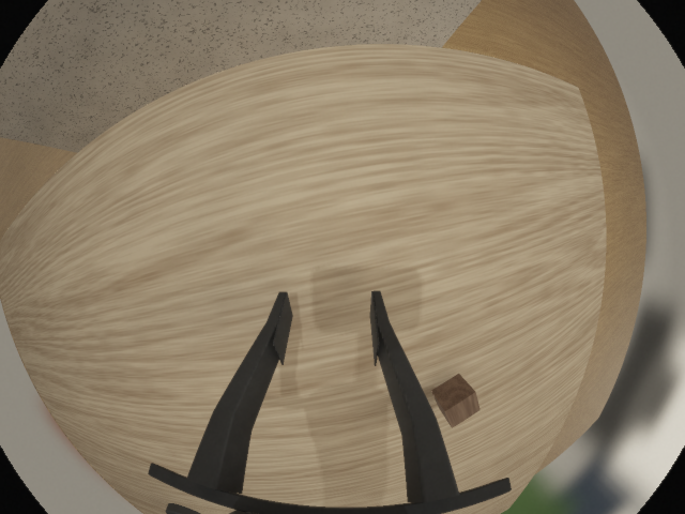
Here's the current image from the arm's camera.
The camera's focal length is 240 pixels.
Any idea how far the block near (456, 399) is from the spot at (483, 302), in cm? Round it. Just the number.
8

From where this photo was taken, how far away is the block near (456, 399), in cm? Round it. Just the number.
15

Compute the depth of the spot at (259, 120) in camera coordinates. Answer in cm. Round it. Just the number.
13

Tell me if the spot at (483, 302) is beyond 10 cm from the camera. Reply YES or NO.
YES

